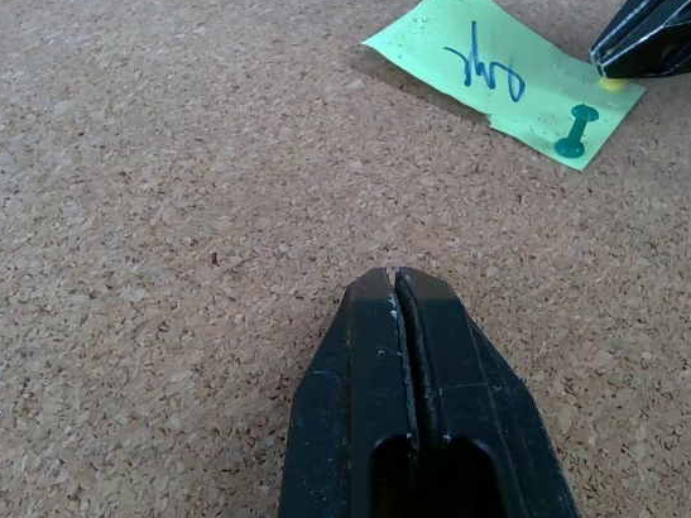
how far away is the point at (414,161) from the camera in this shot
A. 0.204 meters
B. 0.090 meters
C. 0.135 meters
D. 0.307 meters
C. 0.135 meters
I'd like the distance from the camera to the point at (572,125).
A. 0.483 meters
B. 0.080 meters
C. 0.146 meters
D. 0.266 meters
C. 0.146 meters
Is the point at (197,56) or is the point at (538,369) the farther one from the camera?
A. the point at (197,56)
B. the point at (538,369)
A. the point at (197,56)
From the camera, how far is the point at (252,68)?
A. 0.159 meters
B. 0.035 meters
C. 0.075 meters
A. 0.159 meters
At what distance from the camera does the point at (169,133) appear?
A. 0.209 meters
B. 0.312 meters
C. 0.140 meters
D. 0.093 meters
C. 0.140 meters
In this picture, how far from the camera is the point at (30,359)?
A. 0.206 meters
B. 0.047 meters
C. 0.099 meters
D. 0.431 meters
C. 0.099 meters
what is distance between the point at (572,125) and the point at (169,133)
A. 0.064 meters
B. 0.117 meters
B. 0.117 meters
